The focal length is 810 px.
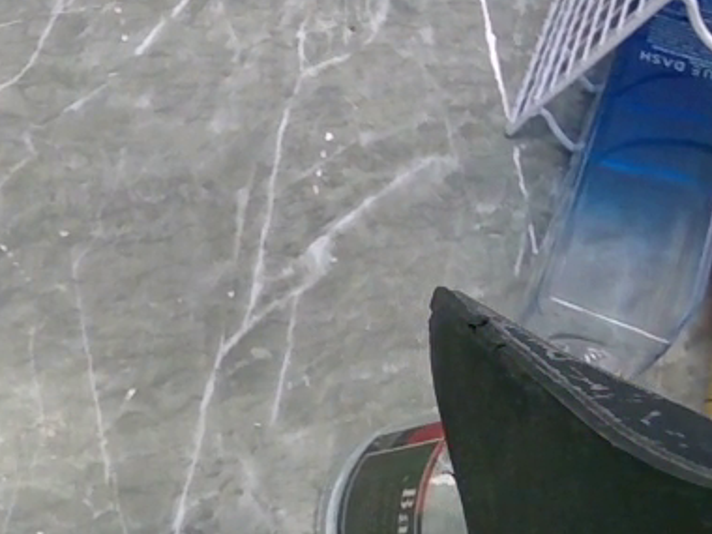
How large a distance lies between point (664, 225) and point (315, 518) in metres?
0.189

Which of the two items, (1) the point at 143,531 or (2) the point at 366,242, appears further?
(2) the point at 366,242

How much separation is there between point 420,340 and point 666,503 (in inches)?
12.25

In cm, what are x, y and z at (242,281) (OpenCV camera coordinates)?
(-5.2, 0.7, 36.5)

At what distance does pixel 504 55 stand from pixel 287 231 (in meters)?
0.165

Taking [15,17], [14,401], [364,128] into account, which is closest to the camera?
[14,401]

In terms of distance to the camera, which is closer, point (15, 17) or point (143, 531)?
point (143, 531)

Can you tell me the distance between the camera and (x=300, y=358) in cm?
36.5

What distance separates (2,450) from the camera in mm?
311

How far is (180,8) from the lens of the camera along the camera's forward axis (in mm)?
393

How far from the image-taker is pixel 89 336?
335 millimetres

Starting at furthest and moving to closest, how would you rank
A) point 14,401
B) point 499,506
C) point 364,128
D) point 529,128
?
point 529,128 → point 364,128 → point 14,401 → point 499,506

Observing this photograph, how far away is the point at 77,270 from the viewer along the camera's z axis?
34.1cm

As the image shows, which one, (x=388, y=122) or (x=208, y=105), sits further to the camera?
(x=388, y=122)

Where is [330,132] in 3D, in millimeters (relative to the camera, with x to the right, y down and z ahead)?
(-13, -67, 401)

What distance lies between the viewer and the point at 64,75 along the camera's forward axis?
0.362 metres

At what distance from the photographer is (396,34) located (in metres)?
0.431

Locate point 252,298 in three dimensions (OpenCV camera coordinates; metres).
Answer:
(-0.047, 0.014, 0.364)

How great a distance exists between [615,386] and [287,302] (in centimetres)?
27.3

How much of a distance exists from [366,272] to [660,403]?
0.289m

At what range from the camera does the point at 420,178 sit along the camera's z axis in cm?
41.1

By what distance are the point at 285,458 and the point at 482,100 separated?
0.213 meters

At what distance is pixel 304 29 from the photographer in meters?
0.413
